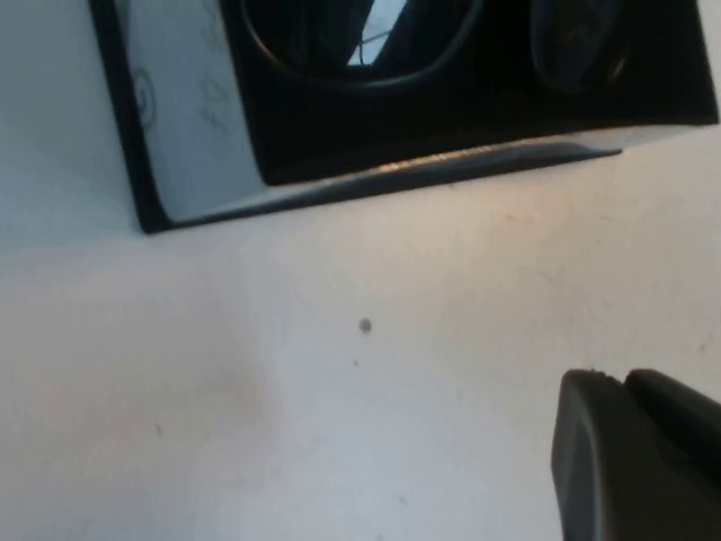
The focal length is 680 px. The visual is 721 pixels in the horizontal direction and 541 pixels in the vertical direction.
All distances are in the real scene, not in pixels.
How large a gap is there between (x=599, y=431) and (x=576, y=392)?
0.049ft

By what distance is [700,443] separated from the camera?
8.7cm

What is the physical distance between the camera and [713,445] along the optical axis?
86 mm

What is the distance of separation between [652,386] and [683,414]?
0.010 m

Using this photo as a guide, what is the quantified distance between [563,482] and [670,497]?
0.036 metres

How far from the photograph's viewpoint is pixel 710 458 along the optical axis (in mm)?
84

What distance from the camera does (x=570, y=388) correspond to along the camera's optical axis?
0.354ft

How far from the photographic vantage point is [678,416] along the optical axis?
3.69 inches

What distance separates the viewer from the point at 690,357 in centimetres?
22.0

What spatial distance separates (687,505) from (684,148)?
7.12 inches

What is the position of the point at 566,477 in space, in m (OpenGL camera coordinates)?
(0.033, -0.031, -0.108)

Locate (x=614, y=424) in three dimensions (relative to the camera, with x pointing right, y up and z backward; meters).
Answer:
(0.035, -0.019, -0.092)

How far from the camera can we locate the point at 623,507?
0.073 metres

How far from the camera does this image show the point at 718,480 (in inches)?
3.16

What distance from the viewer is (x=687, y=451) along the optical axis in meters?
0.087

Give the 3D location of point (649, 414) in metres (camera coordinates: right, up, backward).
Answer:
(0.041, -0.019, -0.095)

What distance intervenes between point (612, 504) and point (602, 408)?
0.025 meters
